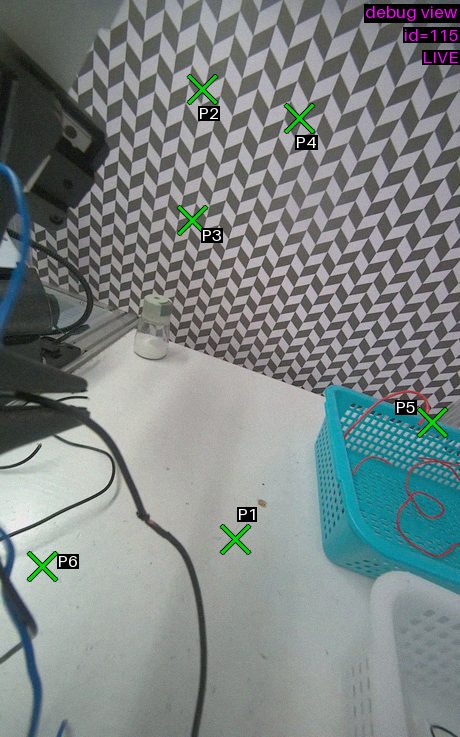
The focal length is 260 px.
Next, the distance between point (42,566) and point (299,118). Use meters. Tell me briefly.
0.673 m or so.

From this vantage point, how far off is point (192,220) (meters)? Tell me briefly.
Roughly 0.518 m from the viewpoint.

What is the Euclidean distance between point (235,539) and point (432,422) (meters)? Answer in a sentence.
I get 0.378 m.

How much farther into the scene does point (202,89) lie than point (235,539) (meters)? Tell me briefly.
Estimated 0.121 m.

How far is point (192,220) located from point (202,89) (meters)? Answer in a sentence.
That's roughly 0.182 m.

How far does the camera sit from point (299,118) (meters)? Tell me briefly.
0.410 m.

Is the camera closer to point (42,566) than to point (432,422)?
Yes

